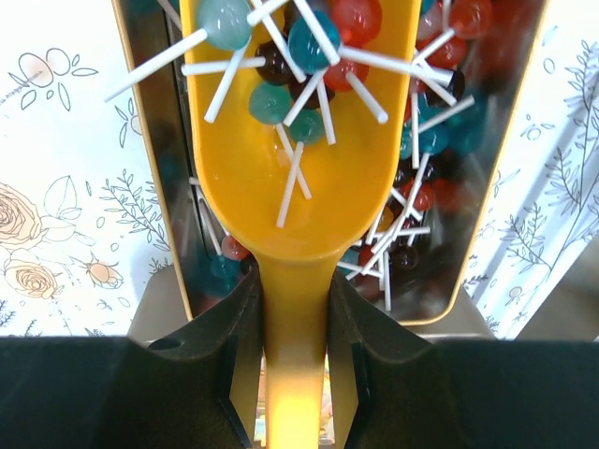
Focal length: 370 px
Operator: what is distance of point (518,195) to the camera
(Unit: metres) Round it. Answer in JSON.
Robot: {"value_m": 0.19}
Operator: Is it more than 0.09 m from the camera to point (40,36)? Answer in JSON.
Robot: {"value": true}
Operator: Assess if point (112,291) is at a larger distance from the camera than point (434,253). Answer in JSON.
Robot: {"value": true}
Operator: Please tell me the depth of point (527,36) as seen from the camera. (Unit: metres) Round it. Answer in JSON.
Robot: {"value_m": 0.11}
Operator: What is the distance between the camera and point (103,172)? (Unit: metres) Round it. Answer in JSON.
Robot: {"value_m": 0.17}
